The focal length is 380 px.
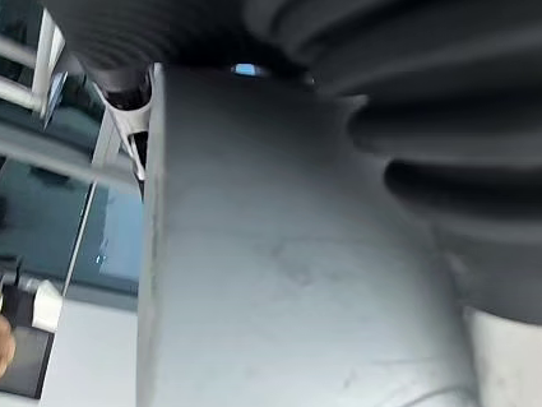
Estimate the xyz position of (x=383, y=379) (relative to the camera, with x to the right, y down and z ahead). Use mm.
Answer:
(22, 34, 73)

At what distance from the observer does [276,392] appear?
6.8 cm

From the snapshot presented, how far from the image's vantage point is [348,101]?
0.086 meters

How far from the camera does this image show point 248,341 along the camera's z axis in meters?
0.068

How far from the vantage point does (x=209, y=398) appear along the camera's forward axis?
6.6cm

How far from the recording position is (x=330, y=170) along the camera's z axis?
78 mm

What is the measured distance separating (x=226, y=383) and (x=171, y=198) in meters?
0.035

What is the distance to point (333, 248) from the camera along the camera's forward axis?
0.242ft

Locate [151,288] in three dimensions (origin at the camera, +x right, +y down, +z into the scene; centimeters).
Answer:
(-2.3, 1.6, 7.4)

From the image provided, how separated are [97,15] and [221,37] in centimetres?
2.3

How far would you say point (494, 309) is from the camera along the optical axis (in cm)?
6.7

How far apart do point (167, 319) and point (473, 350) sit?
0.192ft

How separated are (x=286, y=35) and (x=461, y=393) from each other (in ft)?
0.243

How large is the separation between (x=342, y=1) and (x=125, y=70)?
0.179 feet

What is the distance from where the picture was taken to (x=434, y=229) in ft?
0.222

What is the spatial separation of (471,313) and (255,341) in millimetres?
40

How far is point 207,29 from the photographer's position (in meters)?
0.077

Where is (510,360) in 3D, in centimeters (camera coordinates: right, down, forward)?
(4.2, 2.7, 6.7)
